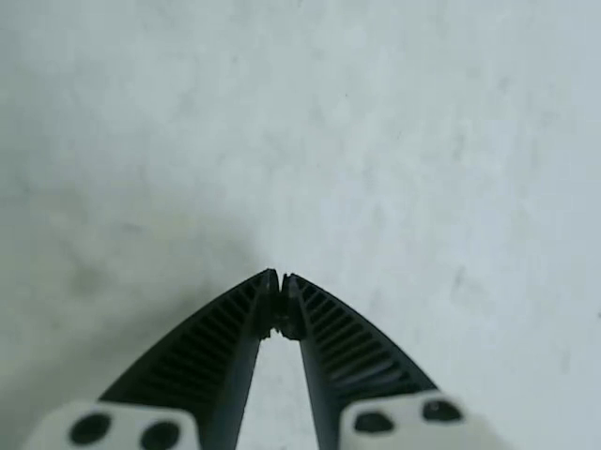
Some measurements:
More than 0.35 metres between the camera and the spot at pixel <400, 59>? No
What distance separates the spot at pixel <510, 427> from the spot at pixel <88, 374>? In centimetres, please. 16.6 centimetres
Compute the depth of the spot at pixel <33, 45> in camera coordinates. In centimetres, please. 12.5 centimetres
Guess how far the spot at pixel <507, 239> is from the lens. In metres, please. 0.185 metres
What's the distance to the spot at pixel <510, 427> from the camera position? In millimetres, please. 181 millimetres
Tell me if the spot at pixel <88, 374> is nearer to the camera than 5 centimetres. No
